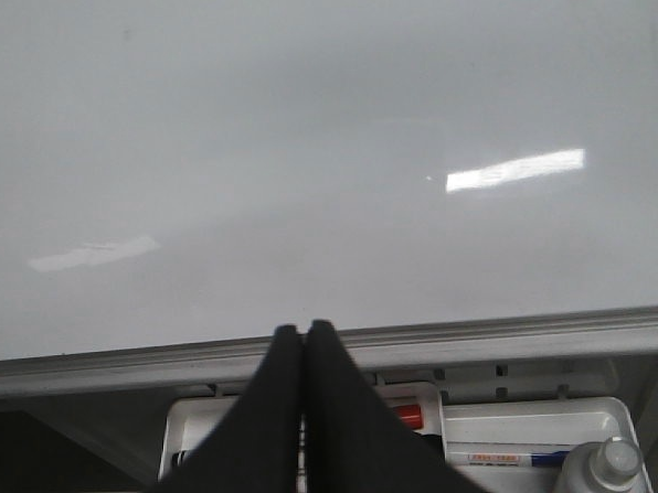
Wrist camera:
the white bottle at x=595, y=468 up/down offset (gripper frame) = Down by 13.9 cm.
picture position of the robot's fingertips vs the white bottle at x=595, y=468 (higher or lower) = Higher.
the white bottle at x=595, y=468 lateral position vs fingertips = Right by 14.2 cm.
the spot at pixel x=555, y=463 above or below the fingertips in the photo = Below.
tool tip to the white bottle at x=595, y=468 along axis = 10.7 cm.
